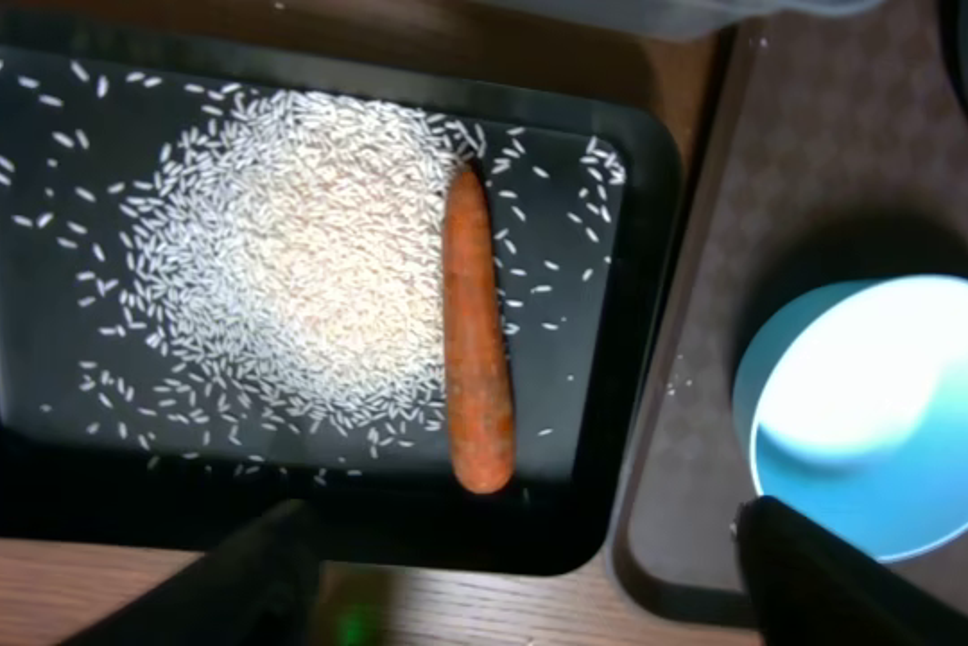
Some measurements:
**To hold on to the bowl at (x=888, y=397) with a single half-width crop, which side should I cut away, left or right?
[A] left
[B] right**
A

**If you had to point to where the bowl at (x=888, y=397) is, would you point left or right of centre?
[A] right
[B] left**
A

